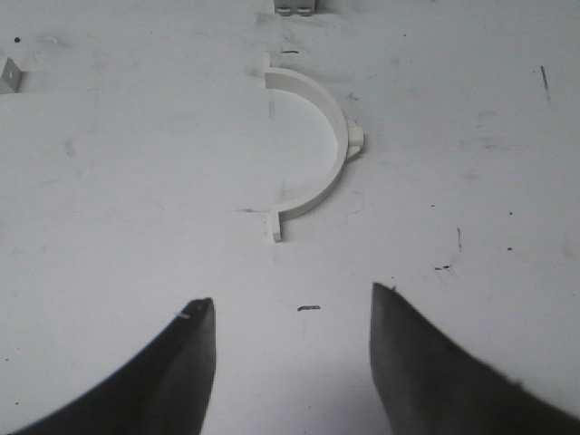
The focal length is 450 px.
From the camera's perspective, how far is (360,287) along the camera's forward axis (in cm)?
31.0

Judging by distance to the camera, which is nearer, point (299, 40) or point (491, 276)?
point (491, 276)

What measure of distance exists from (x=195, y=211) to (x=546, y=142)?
275 mm

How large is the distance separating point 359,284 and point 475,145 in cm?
14.5

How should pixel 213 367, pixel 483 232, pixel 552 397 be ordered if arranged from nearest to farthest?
pixel 213 367, pixel 552 397, pixel 483 232

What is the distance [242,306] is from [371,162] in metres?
0.145

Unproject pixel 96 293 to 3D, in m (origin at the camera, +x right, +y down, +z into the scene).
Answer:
(-0.131, 0.059, 0.310)

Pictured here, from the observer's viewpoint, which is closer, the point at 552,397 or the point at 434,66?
the point at 552,397

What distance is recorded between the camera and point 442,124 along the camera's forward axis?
35.6 cm

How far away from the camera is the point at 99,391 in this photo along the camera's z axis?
0.074 meters

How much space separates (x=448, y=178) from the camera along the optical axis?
1.113ft

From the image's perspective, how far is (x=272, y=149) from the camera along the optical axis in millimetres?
350

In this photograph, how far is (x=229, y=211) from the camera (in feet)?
1.085

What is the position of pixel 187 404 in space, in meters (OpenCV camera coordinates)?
(-0.019, 0.038, 0.087)

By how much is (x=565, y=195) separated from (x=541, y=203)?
0.020 meters

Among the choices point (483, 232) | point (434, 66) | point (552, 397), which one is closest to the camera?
point (552, 397)

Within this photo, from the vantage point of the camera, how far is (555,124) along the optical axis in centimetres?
35.6

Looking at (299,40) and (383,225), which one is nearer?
(383,225)

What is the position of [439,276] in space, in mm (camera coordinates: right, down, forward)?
(106, 49, 312)

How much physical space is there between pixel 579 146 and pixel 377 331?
1.069 ft

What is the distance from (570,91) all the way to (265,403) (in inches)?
13.34

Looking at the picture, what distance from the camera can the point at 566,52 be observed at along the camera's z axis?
1.251ft

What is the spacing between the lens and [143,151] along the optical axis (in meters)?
0.348
